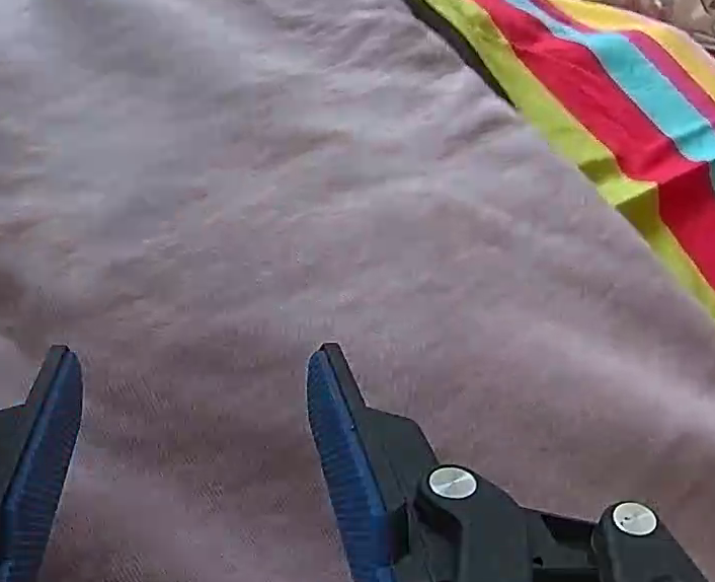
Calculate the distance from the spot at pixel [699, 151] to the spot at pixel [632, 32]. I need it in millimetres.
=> 133 millimeters
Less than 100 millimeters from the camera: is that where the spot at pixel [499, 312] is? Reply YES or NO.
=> NO
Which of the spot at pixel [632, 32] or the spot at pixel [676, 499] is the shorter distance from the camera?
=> the spot at pixel [676, 499]
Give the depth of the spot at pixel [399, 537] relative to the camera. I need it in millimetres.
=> 80 millimeters
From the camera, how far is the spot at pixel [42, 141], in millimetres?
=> 171 millimeters
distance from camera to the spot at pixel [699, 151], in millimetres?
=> 318 millimeters
